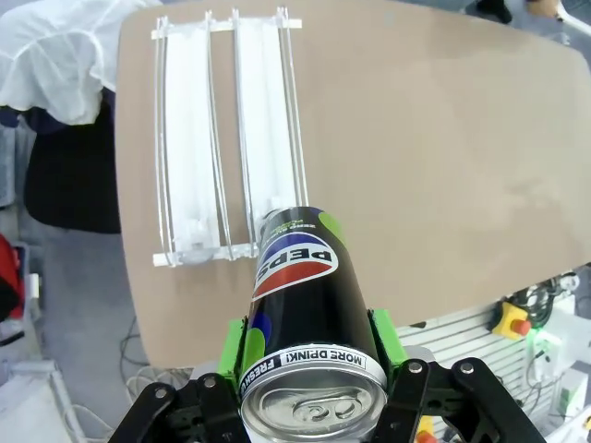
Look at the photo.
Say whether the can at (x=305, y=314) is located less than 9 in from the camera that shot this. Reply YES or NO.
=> YES.
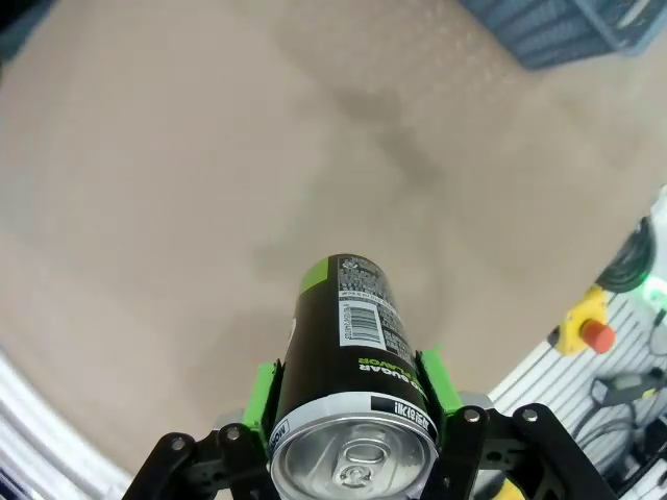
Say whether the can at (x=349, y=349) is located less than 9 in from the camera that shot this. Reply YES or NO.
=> YES.
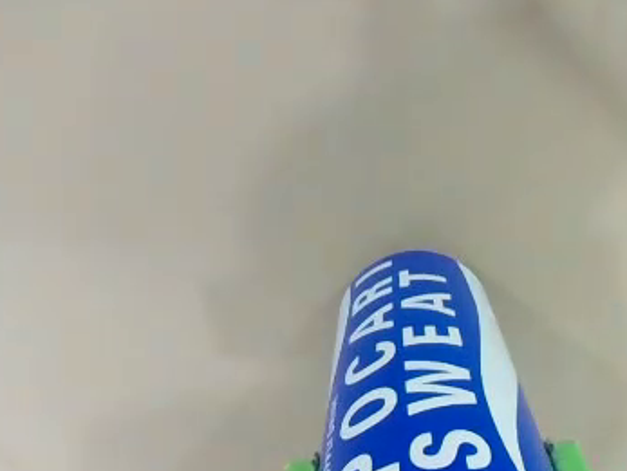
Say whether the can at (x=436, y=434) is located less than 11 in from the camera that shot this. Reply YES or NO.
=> YES.
